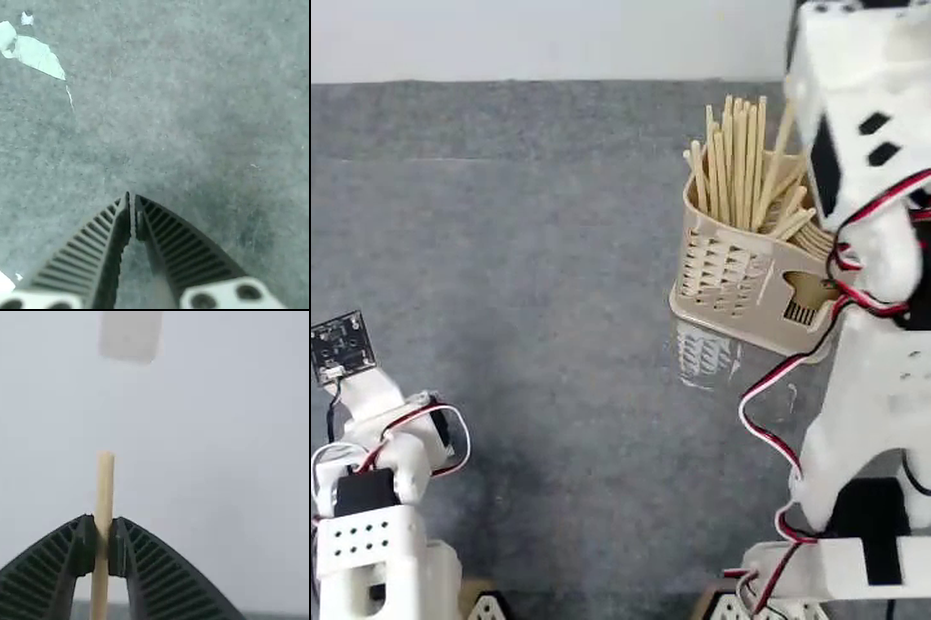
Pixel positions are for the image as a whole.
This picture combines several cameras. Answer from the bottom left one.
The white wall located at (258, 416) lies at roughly 16.1 in from the camera.
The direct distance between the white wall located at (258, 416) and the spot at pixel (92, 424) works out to 7.0 in.
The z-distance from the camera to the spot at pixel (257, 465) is 17.3 in.
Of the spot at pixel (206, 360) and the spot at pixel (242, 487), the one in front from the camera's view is the spot at pixel (206, 360).
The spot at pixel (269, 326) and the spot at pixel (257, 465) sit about 6.0 in from each other.
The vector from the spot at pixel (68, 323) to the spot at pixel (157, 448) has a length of 6.3 in.
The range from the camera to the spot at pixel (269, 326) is 14.2 in.
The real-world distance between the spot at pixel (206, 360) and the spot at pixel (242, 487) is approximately 6.3 in.
